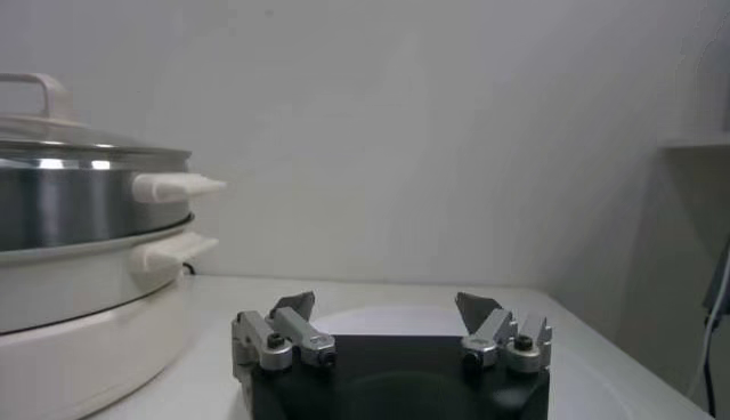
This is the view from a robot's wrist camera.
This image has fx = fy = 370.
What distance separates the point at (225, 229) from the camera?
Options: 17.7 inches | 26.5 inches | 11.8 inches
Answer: 26.5 inches
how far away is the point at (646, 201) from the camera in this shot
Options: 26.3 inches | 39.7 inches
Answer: 26.3 inches
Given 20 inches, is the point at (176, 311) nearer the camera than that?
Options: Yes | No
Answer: Yes
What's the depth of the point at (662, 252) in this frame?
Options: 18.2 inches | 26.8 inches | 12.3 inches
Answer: 26.8 inches
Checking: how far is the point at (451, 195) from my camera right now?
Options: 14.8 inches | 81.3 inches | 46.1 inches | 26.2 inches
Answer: 26.2 inches
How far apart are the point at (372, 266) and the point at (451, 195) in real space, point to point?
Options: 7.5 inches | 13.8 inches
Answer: 7.5 inches
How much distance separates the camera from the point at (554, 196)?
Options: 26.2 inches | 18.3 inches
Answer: 26.2 inches
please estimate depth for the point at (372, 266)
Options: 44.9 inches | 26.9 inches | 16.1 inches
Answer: 26.9 inches
